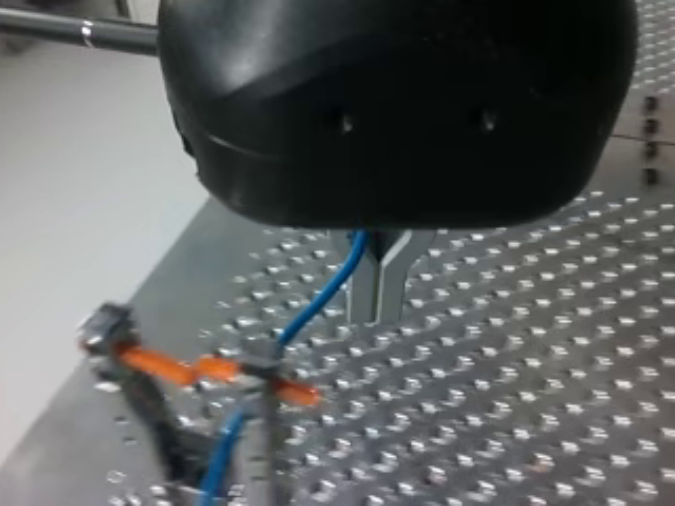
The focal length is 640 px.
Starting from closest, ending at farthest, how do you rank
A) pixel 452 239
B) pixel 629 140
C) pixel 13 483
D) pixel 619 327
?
pixel 13 483, pixel 619 327, pixel 452 239, pixel 629 140

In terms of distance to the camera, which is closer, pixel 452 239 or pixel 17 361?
pixel 452 239

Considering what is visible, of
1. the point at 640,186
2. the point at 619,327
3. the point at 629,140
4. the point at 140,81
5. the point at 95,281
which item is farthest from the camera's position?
the point at 140,81

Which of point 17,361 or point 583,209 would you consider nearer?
point 583,209

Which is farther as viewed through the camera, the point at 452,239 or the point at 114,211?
the point at 114,211

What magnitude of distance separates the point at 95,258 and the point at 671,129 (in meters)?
1.183

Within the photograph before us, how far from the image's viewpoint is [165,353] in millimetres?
312

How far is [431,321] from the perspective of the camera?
0.327m

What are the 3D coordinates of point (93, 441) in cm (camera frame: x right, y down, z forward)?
(-10.6, 8.2, 27.7)

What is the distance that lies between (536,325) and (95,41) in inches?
20.76

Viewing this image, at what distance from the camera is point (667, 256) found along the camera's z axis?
35.5 cm

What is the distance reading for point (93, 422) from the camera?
284 mm

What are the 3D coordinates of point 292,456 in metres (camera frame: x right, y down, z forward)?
(-0.019, 0.087, 0.271)

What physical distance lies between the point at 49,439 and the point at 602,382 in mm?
249

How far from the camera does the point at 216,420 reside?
0.284m

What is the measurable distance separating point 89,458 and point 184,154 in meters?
1.404

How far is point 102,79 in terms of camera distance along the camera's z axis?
6.184 ft

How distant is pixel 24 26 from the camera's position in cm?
65.6

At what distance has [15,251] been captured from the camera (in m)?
1.376

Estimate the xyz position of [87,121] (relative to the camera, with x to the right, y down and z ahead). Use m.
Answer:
(-0.673, -0.355, 1.727)

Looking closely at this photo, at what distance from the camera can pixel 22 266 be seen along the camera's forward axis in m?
1.343

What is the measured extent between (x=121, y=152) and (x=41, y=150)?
0.213 meters

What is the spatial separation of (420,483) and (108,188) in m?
1.409
